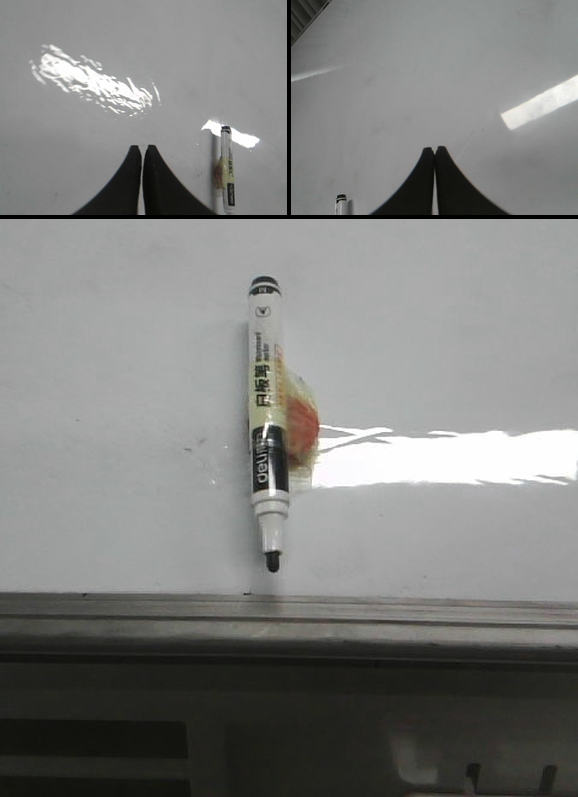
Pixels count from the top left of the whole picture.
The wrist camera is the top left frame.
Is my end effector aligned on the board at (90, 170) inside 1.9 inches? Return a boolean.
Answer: False
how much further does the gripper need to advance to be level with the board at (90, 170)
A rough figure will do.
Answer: 0.09 metres.
